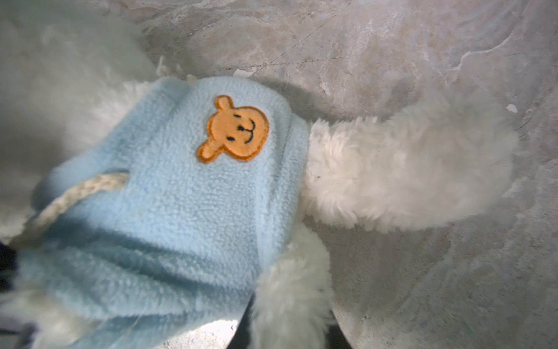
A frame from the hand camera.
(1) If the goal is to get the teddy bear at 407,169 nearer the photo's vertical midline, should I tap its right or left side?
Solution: Right.
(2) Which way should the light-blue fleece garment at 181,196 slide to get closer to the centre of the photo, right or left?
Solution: Right.
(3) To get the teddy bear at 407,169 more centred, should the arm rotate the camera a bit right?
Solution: Yes.
